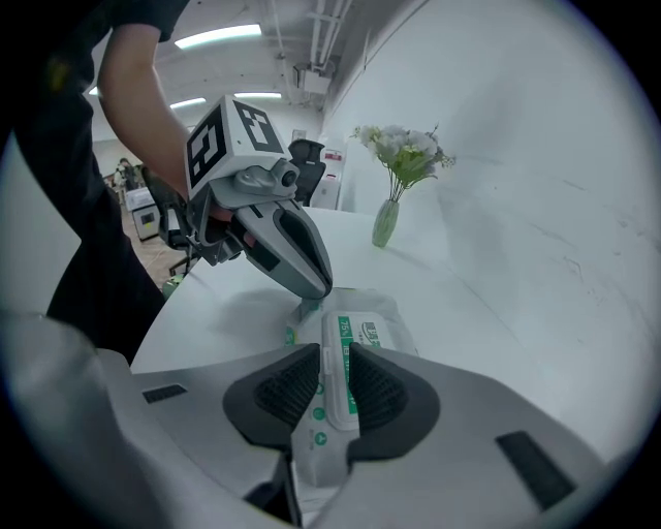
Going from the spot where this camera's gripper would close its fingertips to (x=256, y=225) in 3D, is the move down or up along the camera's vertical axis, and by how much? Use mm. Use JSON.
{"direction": "up", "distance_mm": 86}

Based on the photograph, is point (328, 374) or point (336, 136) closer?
point (328, 374)

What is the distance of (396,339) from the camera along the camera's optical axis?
0.482 feet

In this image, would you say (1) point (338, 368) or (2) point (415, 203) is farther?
(2) point (415, 203)

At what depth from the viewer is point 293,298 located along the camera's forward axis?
0.231 m

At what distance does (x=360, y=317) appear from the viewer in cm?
15.7

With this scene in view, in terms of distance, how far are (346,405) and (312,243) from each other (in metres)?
0.147

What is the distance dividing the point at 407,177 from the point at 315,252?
34.5 cm

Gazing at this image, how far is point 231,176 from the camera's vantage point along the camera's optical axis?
0.112 metres

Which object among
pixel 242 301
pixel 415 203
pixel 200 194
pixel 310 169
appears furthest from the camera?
pixel 310 169

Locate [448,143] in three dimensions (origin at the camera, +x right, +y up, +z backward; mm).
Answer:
(407, 425, -378)

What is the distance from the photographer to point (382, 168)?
0.860 m

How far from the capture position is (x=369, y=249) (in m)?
0.426

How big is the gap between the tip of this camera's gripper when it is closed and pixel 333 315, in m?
0.049

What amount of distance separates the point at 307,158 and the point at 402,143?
4.078ft

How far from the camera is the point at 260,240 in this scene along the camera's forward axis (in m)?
0.119

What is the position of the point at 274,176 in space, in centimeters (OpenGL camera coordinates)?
(-5.7, 9.0, -13.9)

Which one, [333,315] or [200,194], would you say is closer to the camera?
[200,194]

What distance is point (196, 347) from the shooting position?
0.134 metres

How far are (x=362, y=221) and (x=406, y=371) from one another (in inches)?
25.53

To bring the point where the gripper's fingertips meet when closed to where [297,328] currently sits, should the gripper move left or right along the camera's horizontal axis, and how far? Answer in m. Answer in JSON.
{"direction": "left", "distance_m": 0.024}

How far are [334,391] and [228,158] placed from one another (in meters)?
0.183

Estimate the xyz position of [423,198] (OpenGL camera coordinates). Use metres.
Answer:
(0.358, 0.258, -0.523)

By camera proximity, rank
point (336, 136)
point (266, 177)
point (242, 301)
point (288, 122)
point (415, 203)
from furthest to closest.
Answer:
1. point (288, 122)
2. point (336, 136)
3. point (415, 203)
4. point (242, 301)
5. point (266, 177)

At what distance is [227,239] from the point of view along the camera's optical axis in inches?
5.91

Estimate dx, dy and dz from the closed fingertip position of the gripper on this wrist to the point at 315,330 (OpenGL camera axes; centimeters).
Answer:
(-0.8, -0.8, -3.4)

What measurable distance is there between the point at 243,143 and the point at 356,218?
2.081 ft
